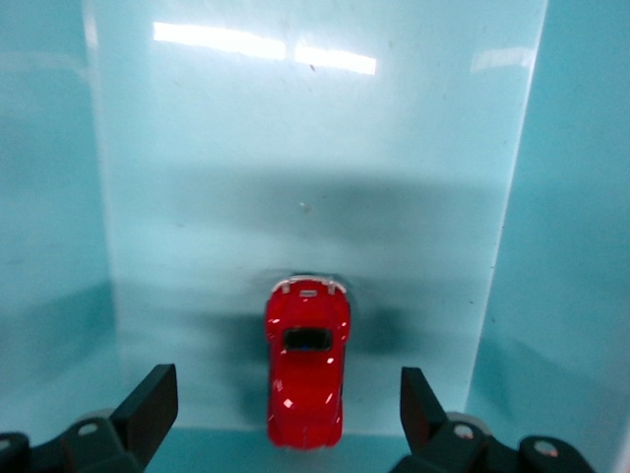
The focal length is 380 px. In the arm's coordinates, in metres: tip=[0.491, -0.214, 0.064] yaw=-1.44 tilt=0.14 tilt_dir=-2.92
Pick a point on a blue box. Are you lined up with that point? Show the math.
Blue box: at (295, 158)
Spot straight below the gripper: (294, 343)
Offset right in the image ≈ 0.002 m
Offset up in the image ≈ 0.089 m
Image right, in the arm's axes = (cos(yaw), sin(yaw)) = (cos(-1.44), sin(-1.44)) = (0.130, -0.991)
Image up, in the arm's axes = (-sin(yaw), cos(yaw)) = (0.991, 0.130)
Move = offset right × image right + offset up × image up = 0.002 × (0.130, -0.991) + 0.089 × (0.991, 0.130) = (0.088, 0.010) m
New position = tip + move = (0.491, -0.214) + (0.088, 0.010) = (0.579, -0.204) m
Distance to move = √(0.088² + 0.010²) = 0.089 m
Lined up (within 0.02 m)? 0.089 ≥ 0.02, so no
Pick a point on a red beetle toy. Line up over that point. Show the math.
Red beetle toy: at (305, 372)
Spot straight below the gripper: (294, 343)
Offset right in the image ≈ 0.005 m
Offset up in the image ≈ -0.016 m
Image right, in the arm's axes = (cos(yaw), sin(yaw)) = (cos(-1.44), sin(-1.44)) = (0.130, -0.991)
Image up, in the arm's axes = (-sin(yaw), cos(yaw)) = (0.991, 0.130)
Move = offset right × image right + offset up × image up = 0.005 × (0.130, -0.991) + (-0.016) × (0.991, 0.130) = (-0.015, -0.007) m
New position = tip + move = (0.491, -0.214) + (-0.015, -0.007) = (0.476, -0.221) m
Distance to move = √((-0.015)² + (-0.007)²) = 0.017 m
Already lined up (within 0.02 m)? 0.017 < 0.02, so yes
